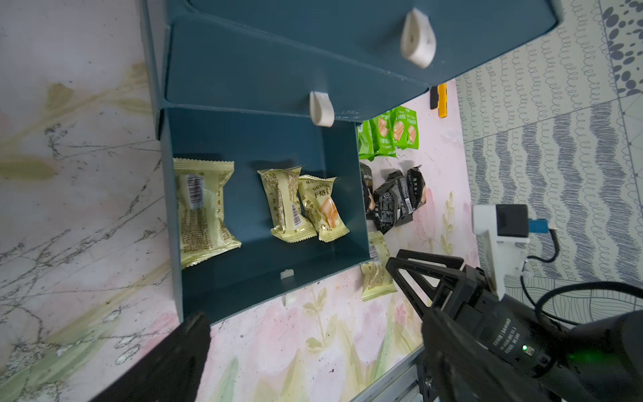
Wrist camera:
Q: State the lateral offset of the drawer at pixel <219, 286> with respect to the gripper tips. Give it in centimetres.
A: left 9.1 cm
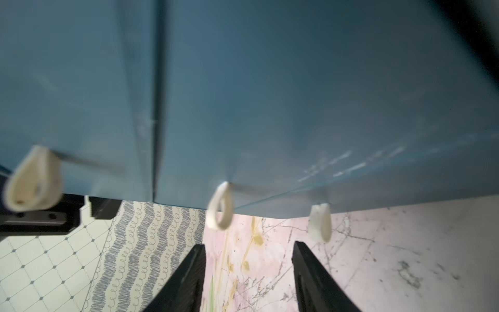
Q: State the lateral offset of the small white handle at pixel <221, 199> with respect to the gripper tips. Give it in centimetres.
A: left 1.4 cm
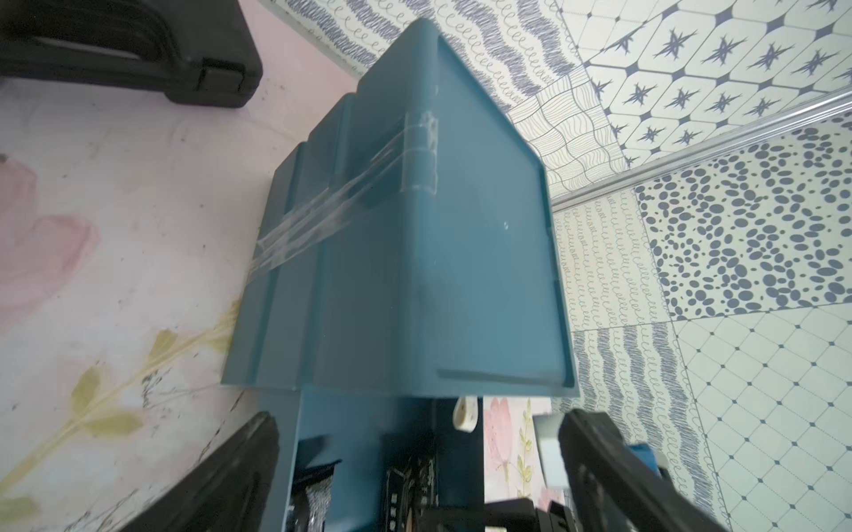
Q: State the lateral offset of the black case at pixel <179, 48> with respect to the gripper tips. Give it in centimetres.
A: left 18.7 cm
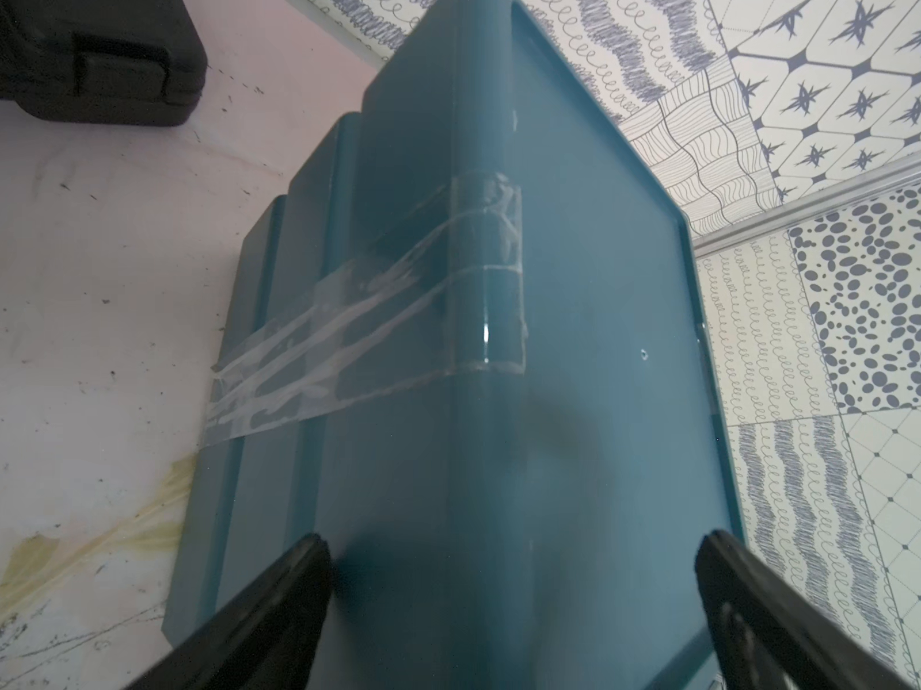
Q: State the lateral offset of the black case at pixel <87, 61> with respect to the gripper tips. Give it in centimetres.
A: left 19.5 cm
